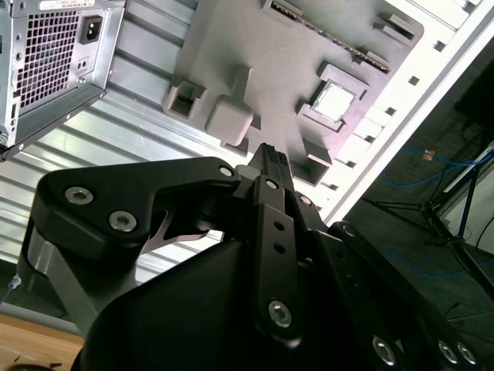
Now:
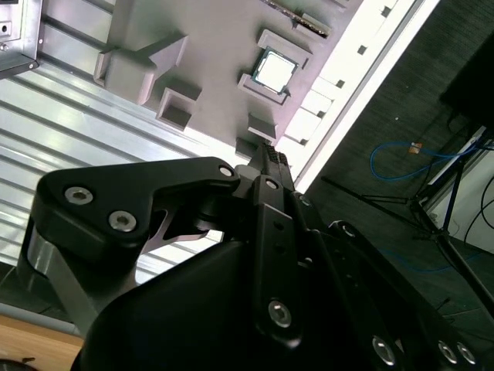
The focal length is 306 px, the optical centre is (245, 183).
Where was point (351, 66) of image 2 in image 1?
[403, 95]
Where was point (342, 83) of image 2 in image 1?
[393, 111]
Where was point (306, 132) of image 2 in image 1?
[355, 156]
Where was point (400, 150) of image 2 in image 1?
[414, 157]
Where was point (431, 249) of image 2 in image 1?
[442, 254]
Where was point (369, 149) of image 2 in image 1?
hidden
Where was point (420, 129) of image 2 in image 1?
[434, 137]
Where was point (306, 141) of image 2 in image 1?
[354, 164]
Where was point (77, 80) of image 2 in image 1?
[140, 107]
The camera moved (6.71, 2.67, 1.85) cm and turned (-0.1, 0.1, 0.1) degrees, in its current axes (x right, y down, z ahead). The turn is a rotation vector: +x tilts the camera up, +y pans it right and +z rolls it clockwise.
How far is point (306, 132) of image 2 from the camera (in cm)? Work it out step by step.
Match in image 1: (355, 156)
Lens distortion: small
With the camera's turn undone = (355, 156) rotated by (0.1, -0.1, -0.1) degrees = (354, 155)
Shift in x = 354 - 306 = 48 px
Pixels from centre = 354 - 245 = 109 px
Depth = (focal length · move right - pixels from centre · move ahead) / shift = (306 · 6.71 - 109 · 1.85) / 48 = (2053.26 - 201.65) / 48 = 1851.61 / 48 = 38.6 cm
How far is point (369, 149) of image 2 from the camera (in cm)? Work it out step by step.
Match in image 1: hidden, so can't triangulate
Depth by eye ≈ 131.0 cm
